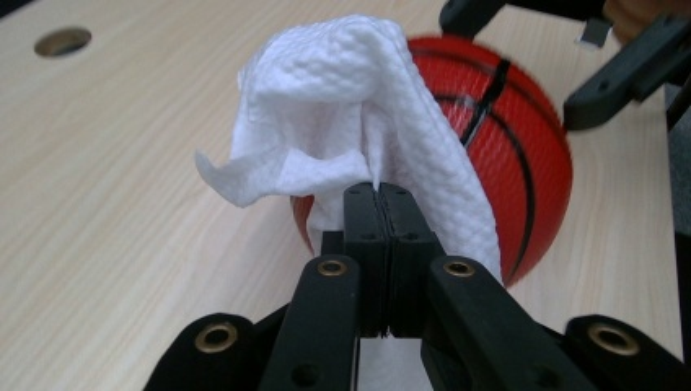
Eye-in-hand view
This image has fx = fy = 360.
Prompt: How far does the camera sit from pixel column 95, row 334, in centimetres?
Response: The camera is 19 centimetres from pixel column 95, row 334.

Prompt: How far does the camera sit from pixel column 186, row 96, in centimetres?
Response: The camera is 29 centimetres from pixel column 186, row 96.

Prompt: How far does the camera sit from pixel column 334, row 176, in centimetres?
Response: The camera is 12 centimetres from pixel column 334, row 176.

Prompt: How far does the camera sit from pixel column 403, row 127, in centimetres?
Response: The camera is 10 centimetres from pixel column 403, row 127.

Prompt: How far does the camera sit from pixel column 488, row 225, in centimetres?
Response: The camera is 10 centimetres from pixel column 488, row 225.

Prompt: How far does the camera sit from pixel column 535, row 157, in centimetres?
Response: The camera is 11 centimetres from pixel column 535, row 157.

